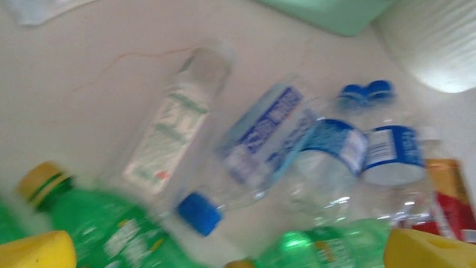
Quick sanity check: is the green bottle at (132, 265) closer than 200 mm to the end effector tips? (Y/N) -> Y.
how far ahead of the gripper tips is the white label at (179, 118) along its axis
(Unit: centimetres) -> About 13.5 cm.
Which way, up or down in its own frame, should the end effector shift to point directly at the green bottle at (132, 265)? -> Shift down.
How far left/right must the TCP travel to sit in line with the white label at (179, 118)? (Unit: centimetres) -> Roughly 3.4 cm to the left.
